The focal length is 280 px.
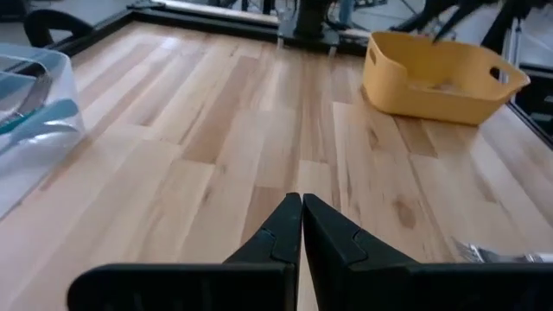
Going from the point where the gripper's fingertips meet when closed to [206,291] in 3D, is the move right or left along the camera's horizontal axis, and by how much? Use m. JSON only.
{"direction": "left", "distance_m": 0.019}

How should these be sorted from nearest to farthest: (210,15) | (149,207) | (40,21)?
(149,207) → (40,21) → (210,15)

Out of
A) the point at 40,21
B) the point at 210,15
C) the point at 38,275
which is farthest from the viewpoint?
the point at 210,15

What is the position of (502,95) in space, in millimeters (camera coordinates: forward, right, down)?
(383, 310, -86)

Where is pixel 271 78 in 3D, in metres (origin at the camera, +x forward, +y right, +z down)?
(0.460, -0.011, -0.131)

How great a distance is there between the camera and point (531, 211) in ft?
0.981

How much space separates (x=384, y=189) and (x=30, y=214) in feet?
1.059

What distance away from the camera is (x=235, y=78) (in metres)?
0.445

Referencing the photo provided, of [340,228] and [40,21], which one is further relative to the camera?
[40,21]

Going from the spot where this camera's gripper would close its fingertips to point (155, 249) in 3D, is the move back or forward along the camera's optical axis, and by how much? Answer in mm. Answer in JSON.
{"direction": "forward", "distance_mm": 108}

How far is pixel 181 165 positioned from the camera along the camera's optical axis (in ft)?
0.946

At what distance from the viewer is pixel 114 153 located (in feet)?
0.949

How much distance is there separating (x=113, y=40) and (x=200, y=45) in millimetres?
152

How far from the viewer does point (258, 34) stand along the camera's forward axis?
22.76 inches

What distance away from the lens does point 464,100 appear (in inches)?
15.23

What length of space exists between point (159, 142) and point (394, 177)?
0.265 meters

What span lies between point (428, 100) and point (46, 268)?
17.71 inches

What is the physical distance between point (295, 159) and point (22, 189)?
256 millimetres

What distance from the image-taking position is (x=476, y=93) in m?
0.458

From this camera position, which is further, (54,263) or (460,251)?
(460,251)

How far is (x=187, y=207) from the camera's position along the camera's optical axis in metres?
0.250

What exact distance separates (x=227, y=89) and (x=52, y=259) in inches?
11.48

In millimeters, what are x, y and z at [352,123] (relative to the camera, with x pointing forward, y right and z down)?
(387, 102, -48)

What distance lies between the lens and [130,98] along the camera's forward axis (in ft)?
1.206

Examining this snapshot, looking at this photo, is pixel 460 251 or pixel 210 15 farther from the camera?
pixel 210 15

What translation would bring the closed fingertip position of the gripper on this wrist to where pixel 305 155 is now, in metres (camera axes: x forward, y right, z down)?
(0.213, 0.021, -0.021)

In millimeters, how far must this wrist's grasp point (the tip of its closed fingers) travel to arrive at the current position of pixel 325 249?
35
